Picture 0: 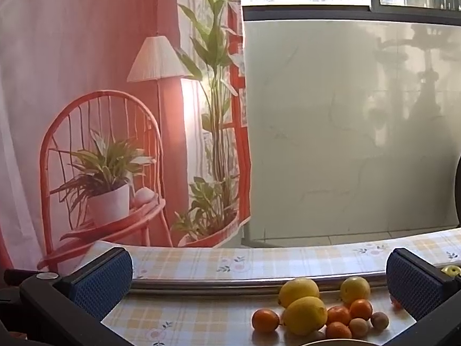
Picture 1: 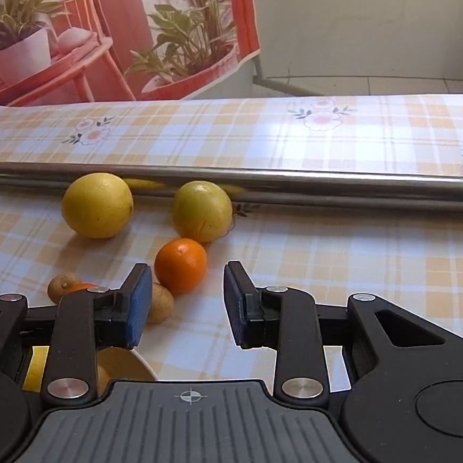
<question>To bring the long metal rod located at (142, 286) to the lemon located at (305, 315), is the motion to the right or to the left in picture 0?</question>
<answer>right</answer>
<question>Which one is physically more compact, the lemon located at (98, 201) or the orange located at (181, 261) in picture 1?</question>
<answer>the orange</answer>
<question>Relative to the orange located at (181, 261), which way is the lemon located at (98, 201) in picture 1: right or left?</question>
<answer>left</answer>
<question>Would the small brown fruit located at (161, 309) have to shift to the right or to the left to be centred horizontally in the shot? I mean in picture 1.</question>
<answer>right</answer>
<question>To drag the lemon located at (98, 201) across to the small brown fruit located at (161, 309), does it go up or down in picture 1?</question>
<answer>down</answer>
